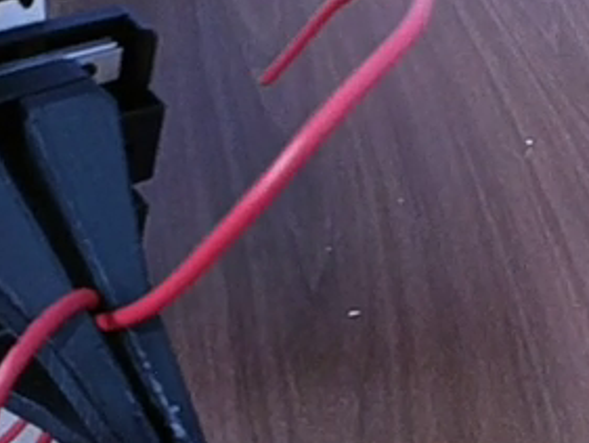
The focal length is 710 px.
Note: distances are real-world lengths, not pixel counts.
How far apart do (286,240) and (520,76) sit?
0.192 m

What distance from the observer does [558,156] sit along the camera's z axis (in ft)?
1.299

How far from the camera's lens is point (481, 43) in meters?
0.450

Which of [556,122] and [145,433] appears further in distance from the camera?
[556,122]

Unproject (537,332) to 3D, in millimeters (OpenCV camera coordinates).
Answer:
(121, 52, 335)

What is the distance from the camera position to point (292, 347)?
33.4 cm

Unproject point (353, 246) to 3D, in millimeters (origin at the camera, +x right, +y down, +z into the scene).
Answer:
(30, 13, 365)

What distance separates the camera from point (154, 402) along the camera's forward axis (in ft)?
0.391

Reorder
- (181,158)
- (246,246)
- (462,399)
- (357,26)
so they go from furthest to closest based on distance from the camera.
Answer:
1. (357,26)
2. (181,158)
3. (246,246)
4. (462,399)

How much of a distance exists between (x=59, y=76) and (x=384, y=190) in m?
0.265

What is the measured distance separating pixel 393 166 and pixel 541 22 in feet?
0.572

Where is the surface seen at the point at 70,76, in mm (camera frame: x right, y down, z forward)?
(-45, -30, 139)

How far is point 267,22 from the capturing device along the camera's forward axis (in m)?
0.466

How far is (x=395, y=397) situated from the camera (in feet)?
1.047

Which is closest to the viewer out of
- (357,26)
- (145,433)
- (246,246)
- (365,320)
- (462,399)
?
(145,433)

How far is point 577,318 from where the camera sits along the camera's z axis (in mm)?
339

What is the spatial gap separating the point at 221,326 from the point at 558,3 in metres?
0.335

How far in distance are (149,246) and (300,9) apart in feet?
0.673

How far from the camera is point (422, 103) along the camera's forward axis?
1.376ft

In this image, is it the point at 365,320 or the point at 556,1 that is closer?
the point at 365,320

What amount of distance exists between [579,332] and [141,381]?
275 mm

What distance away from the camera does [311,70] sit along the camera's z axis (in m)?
0.437

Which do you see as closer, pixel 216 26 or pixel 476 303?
pixel 476 303
